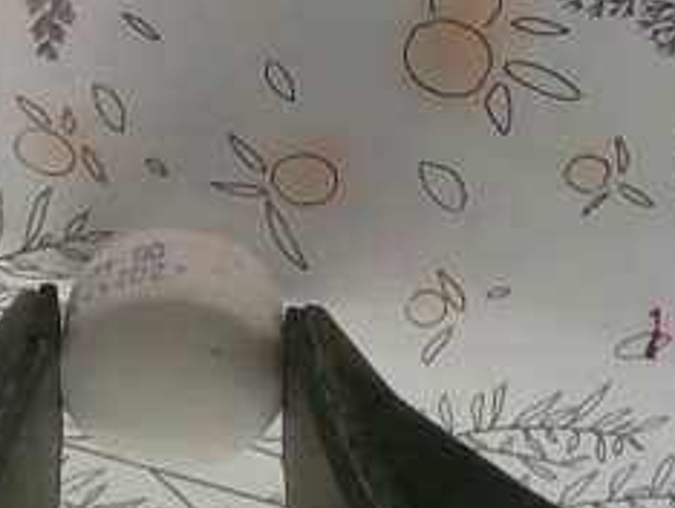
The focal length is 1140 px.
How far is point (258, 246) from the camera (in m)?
0.15
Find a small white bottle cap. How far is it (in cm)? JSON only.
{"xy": [171, 347], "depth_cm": 13.9}
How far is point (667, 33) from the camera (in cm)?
13.4
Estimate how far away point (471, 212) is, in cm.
14.8
